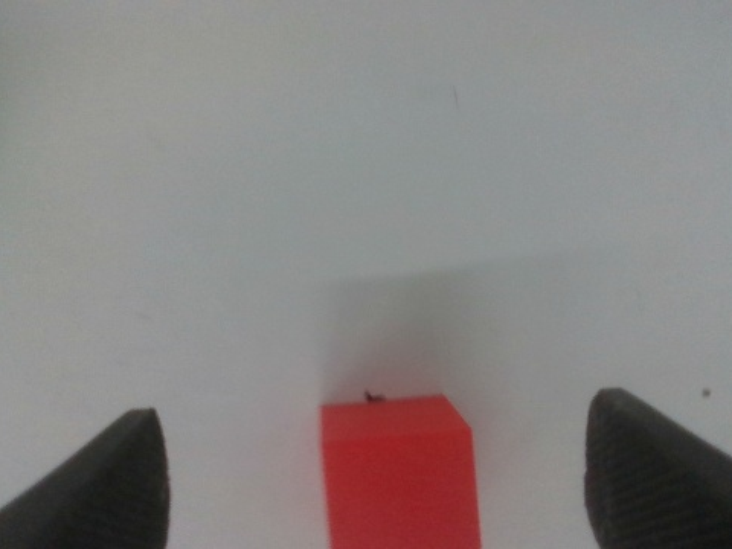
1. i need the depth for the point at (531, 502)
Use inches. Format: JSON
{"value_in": 9.9}
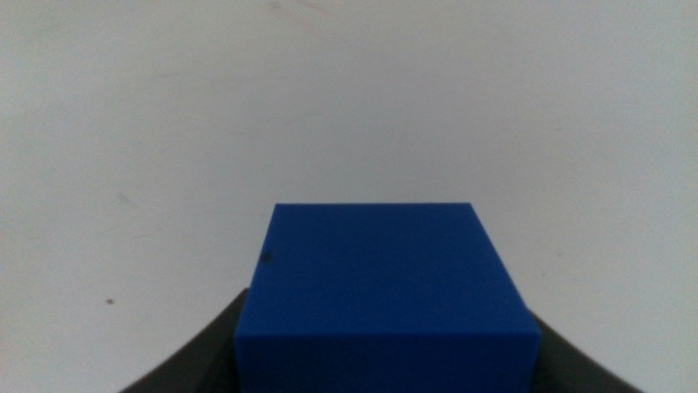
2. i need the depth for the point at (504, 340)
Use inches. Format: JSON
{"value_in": 3.9}
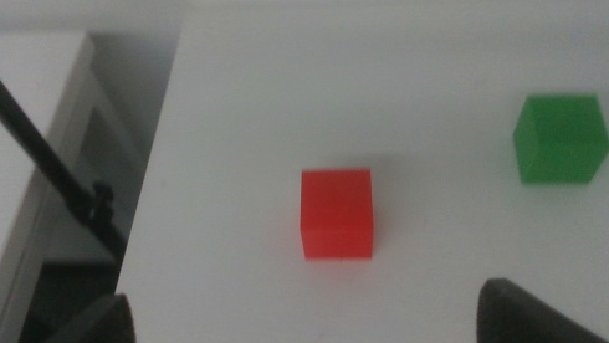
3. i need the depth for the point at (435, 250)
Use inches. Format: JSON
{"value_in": 16.7}
